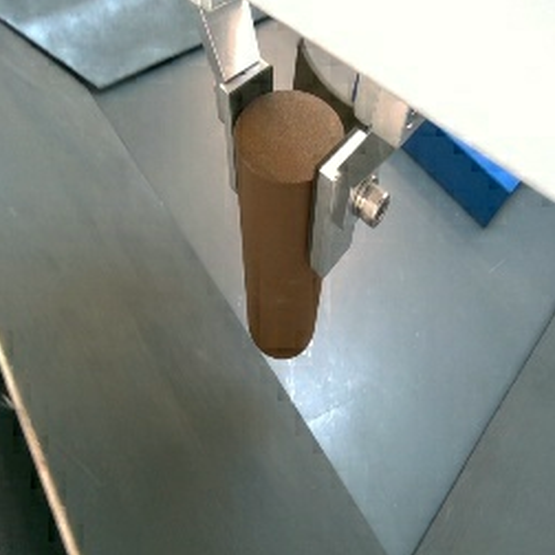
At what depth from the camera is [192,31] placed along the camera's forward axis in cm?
50.5

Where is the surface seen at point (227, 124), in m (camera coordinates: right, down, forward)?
(-0.019, -0.044, 0.130)

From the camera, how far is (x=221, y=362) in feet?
0.884

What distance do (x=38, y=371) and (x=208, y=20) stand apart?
5.64 inches

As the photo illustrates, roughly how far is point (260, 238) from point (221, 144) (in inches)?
13.29

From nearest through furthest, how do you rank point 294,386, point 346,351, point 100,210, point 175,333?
point 175,333, point 100,210, point 294,386, point 346,351

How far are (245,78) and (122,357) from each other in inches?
5.67

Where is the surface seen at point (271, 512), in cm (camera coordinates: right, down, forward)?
(-0.3, 10.7, 20.8)

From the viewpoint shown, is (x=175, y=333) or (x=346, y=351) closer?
(x=175, y=333)

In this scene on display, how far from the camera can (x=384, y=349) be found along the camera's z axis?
0.348 metres

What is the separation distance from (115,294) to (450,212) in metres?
0.394

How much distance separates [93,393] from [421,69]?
0.593 ft

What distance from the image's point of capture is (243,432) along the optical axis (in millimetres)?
237

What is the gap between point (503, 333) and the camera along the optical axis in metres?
0.372

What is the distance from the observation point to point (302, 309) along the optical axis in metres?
0.161

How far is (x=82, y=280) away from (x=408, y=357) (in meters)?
0.295

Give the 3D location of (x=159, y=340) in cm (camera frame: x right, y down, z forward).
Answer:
(-8.2, 3.3, 23.6)

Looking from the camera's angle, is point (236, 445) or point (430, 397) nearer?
point (236, 445)

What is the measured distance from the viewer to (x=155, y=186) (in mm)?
402

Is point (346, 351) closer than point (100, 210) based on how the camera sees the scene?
No

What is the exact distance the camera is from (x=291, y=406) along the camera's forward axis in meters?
0.308

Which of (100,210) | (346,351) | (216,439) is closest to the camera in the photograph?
(216,439)

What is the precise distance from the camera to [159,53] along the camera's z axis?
484mm
